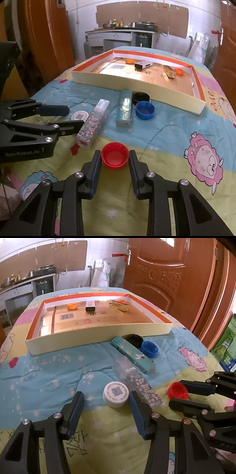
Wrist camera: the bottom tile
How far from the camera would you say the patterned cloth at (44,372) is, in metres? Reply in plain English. The patterned cloth at (44,372) appears at a camera distance of 0.129 metres.
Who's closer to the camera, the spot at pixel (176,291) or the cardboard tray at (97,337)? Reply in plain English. In the depth comparison of the spot at pixel (176,291) and the cardboard tray at (97,337), the closer one is the cardboard tray at (97,337).
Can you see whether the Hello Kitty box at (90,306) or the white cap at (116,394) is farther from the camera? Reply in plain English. Between the white cap at (116,394) and the Hello Kitty box at (90,306), the one that lies farther from the camera is the Hello Kitty box.
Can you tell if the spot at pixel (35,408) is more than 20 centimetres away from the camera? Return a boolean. False
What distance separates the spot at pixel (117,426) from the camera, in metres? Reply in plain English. The spot at pixel (117,426) is at a depth of 0.101 metres.
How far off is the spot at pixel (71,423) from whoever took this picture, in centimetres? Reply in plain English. From the lens, the spot at pixel (71,423) is about 6.6 centimetres away.
